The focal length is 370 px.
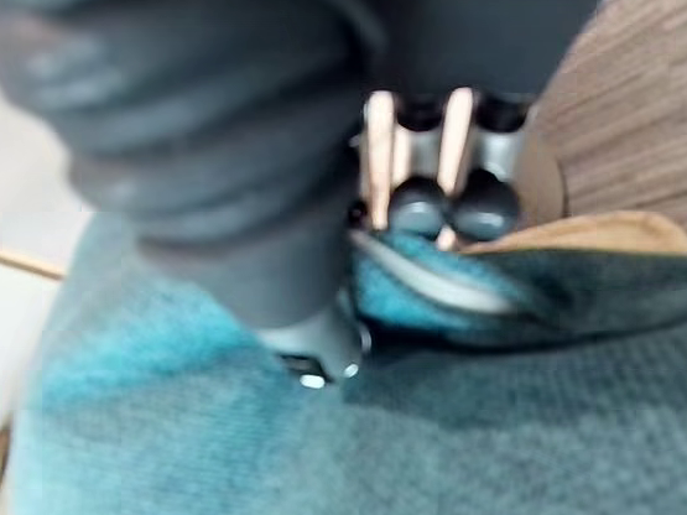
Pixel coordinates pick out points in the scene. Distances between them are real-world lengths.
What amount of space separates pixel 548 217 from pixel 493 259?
2.155 feet

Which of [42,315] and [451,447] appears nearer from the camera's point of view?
[451,447]

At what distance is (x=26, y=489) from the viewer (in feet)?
0.447

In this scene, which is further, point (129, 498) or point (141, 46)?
point (129, 498)

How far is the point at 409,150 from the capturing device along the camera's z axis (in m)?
0.116

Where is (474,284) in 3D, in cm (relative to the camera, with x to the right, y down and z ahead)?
(3.4, 0.7, 9.7)

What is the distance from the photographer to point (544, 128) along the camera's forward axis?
35.22 inches

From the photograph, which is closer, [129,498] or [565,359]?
[565,359]

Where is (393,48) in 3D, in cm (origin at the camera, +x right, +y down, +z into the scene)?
(0.9, -3.7, 7.0)

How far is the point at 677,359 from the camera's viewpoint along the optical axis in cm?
7.2

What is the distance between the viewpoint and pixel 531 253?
0.101 metres

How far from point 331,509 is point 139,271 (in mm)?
100

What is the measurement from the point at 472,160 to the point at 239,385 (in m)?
0.104

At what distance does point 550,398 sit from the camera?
7.8cm

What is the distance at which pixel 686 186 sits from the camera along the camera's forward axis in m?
0.583

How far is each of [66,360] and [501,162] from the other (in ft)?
0.544

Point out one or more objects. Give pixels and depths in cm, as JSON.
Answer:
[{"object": "blue cloth", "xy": [484, 445], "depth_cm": 7.6}]

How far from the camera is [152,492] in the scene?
0.110 m
